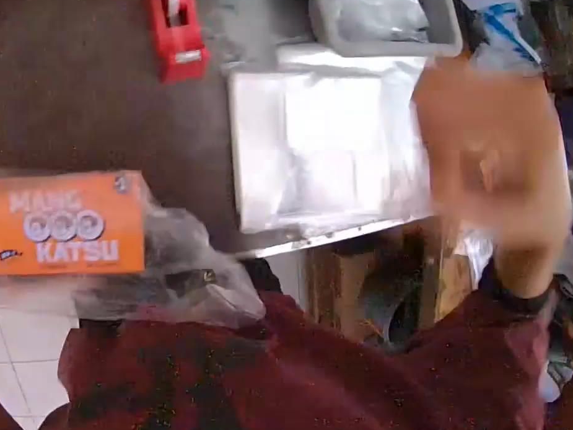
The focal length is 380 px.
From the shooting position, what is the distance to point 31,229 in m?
0.34

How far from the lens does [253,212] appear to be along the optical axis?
0.54 meters

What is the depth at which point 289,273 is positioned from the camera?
1.60 m

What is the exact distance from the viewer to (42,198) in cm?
34.0

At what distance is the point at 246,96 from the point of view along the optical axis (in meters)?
0.51

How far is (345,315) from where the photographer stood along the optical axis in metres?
1.48

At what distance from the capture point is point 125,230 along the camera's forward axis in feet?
1.23

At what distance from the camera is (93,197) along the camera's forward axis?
0.36 meters
